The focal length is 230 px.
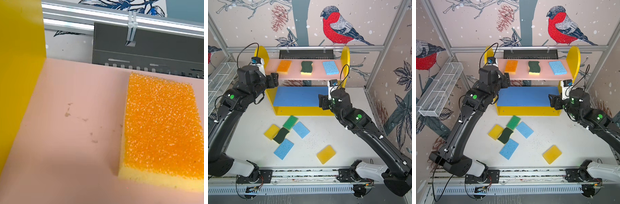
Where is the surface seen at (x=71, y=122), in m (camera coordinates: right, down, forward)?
(-0.026, 0.018, 0.217)

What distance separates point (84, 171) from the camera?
0.177 m

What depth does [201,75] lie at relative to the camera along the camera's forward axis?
0.426 m

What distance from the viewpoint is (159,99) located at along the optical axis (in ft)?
0.721

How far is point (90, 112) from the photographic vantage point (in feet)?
0.756

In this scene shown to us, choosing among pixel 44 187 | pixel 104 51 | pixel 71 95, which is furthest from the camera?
pixel 104 51

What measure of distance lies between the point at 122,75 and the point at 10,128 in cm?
14.4

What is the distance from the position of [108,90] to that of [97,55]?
0.176 meters

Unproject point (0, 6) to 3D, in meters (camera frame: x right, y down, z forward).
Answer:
(-0.061, -0.054, 0.161)

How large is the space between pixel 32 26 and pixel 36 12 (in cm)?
1.8

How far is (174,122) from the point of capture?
0.197 m

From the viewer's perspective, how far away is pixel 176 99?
0.224 meters

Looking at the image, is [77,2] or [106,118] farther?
[77,2]

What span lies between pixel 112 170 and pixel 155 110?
6.5cm

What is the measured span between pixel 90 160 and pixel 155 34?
27.4cm

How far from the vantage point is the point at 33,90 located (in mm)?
247

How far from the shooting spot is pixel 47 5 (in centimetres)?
39.6

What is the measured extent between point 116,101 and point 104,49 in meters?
0.196

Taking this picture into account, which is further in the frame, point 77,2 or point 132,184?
point 77,2

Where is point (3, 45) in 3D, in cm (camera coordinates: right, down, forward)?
(-6.3, -3.3, 16.9)

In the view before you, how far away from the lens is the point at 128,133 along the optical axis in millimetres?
183

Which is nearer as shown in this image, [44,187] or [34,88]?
[44,187]

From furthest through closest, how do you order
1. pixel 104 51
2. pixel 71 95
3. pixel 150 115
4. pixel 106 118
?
pixel 104 51, pixel 71 95, pixel 106 118, pixel 150 115
